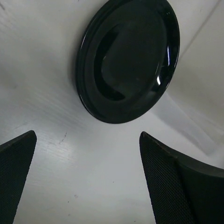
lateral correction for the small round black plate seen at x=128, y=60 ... right
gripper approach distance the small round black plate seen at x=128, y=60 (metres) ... 0.10
